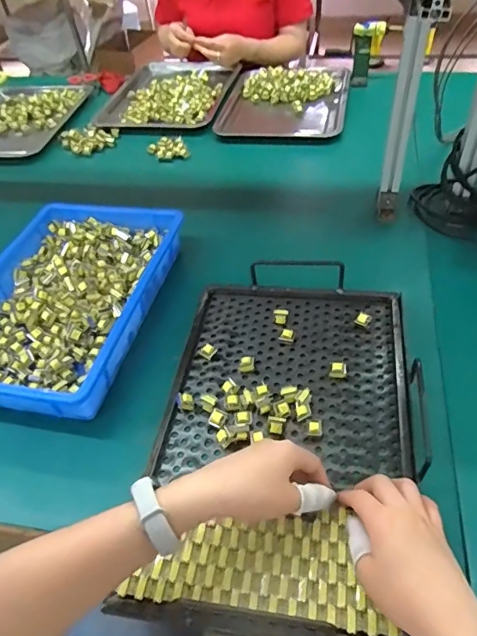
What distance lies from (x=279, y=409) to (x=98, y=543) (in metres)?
0.240

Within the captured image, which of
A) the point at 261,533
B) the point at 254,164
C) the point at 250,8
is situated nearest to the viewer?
the point at 261,533

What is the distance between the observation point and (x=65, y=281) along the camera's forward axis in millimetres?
666

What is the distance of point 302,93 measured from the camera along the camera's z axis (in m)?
1.091

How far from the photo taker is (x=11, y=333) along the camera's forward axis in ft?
2.095

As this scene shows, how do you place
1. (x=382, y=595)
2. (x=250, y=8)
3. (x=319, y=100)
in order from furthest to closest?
(x=250, y=8)
(x=319, y=100)
(x=382, y=595)

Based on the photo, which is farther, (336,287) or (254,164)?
(254,164)

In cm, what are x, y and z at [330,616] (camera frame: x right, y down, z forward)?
(7.7, 24.8, 37.2)

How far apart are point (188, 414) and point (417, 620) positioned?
0.313m

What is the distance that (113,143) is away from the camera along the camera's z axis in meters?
1.025

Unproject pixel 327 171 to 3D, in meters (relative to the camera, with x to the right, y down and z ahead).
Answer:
(0.185, -0.301, 0.958)

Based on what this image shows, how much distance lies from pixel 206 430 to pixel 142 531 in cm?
18.7

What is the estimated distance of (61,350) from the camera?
0.612 metres

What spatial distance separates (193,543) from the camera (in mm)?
425

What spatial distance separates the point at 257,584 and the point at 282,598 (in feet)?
0.079

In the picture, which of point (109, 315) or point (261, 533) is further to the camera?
point (109, 315)

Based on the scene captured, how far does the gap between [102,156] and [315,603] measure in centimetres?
91.8

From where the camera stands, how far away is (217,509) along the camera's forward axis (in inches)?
14.27

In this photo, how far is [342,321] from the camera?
62.0 centimetres

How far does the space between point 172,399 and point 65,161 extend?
688mm

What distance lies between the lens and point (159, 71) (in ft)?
4.136

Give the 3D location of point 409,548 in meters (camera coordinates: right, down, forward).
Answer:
(0.128, 0.173, 0.335)

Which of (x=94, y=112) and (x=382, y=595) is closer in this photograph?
(x=382, y=595)
